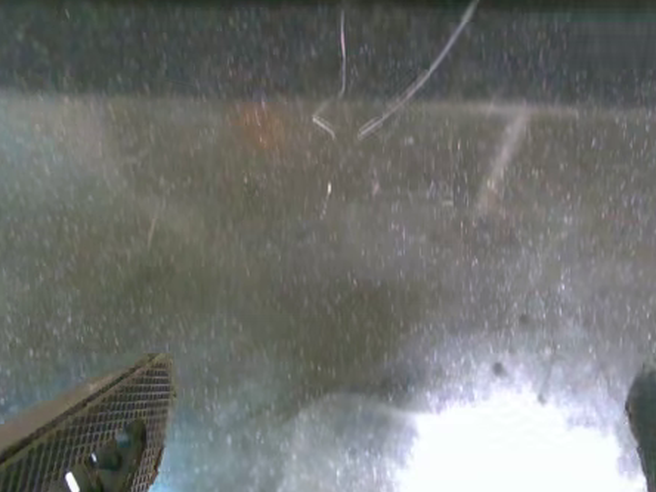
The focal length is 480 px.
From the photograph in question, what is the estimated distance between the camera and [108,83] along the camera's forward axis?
39.8 cm

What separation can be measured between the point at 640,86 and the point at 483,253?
0.609ft

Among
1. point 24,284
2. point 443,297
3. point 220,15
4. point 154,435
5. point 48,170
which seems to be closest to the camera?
point 154,435

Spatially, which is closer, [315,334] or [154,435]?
[154,435]

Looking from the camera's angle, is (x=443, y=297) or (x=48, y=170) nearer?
(x=443, y=297)

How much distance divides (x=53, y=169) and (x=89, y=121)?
4.5 centimetres

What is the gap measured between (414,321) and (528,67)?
0.219 m

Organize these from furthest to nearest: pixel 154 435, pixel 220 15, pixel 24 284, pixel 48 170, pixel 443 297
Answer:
pixel 220 15, pixel 48 170, pixel 24 284, pixel 443 297, pixel 154 435

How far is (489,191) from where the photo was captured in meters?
0.334

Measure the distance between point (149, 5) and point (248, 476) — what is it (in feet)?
1.242

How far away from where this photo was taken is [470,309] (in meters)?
0.310

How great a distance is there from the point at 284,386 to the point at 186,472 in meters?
0.076

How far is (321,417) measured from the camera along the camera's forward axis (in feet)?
0.987

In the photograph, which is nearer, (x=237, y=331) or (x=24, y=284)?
(x=237, y=331)

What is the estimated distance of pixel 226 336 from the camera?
1.064 ft

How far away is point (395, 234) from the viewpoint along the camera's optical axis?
0.332 m

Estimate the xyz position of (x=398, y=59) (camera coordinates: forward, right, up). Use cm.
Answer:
(37.4, 5.6, 14.8)

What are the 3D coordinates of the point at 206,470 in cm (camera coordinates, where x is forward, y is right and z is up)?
(30.0, -7.3, -13.7)

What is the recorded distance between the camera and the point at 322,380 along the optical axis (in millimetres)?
308

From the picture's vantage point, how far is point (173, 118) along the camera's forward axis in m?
0.382

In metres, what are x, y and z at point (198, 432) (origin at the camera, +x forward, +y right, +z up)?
(0.307, -0.080, -0.116)

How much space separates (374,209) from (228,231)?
0.105m

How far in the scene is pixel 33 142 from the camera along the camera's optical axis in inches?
15.34
